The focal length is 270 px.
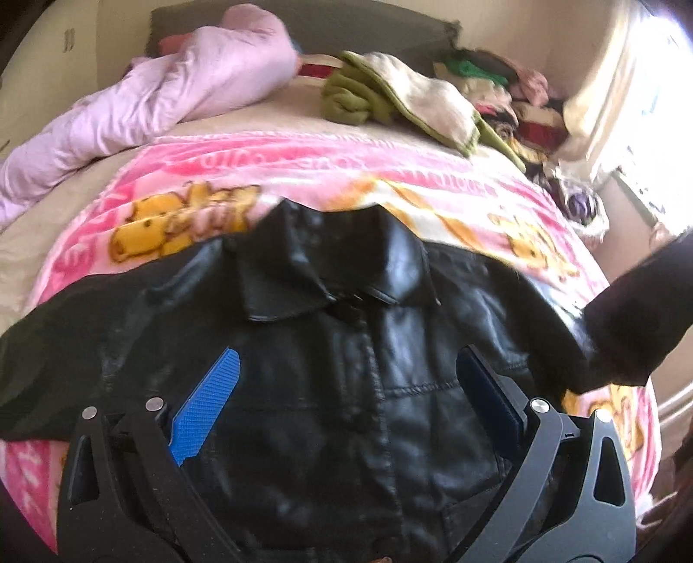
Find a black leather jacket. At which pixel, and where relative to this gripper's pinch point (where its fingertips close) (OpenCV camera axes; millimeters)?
(347, 347), offset (1, 26, 93)

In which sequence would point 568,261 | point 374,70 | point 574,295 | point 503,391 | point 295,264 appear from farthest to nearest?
point 374,70 > point 568,261 > point 574,295 > point 295,264 > point 503,391

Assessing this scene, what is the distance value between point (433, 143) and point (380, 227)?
1.754 ft

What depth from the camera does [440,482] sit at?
0.158 meters

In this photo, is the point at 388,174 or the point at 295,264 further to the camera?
the point at 388,174

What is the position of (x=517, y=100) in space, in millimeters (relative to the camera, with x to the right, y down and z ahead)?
(1033, -1065, 1099)

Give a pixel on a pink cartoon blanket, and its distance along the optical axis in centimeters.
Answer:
[303,169], 41.0 centimeters

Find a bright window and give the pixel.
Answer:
(650,108)

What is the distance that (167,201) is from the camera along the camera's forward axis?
312mm

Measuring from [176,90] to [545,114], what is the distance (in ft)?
6.132

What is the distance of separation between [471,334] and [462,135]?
65.8 cm

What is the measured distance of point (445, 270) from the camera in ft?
0.968

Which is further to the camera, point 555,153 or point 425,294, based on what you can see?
point 555,153

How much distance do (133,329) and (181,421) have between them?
0.175 metres

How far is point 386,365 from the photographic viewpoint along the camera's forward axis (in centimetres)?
22.2

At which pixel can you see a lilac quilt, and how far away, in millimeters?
(173,91), 438 millimeters

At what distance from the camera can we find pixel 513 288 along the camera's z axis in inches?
11.26

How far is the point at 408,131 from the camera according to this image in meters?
0.692

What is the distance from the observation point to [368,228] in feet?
0.991

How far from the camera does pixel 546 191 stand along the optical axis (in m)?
1.164

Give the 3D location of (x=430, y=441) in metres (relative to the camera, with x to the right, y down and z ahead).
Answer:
(0.070, 0.137, 0.183)
